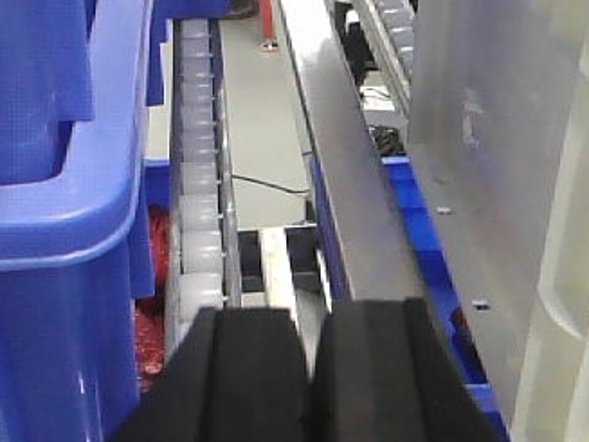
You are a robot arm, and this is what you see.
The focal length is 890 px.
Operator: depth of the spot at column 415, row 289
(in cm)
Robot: 43.1 centimeters
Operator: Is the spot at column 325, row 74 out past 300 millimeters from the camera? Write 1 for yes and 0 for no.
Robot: 1
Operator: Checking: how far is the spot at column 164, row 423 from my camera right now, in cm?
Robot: 9.2 centimeters
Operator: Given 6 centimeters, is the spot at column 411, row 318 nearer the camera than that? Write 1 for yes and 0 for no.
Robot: 0
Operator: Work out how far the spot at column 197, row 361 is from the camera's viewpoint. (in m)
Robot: 0.103 meters
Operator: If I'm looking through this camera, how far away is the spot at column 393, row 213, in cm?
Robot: 47.7 centimeters
